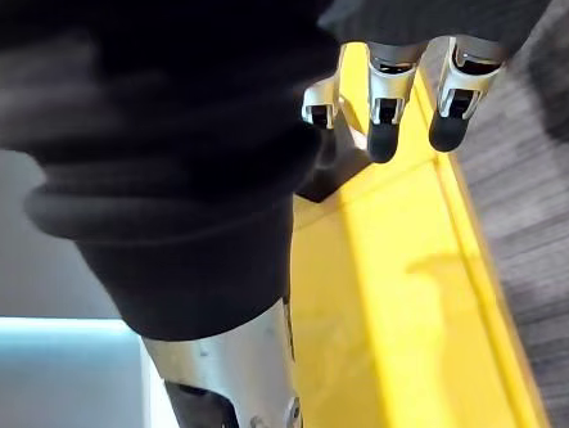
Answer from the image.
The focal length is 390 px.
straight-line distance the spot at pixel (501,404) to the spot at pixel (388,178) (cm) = 26.9
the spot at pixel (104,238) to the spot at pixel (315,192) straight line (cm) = 47.9
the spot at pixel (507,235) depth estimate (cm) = 66.9
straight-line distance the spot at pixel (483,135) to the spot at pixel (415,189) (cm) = 40.0
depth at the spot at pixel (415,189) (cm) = 43.7
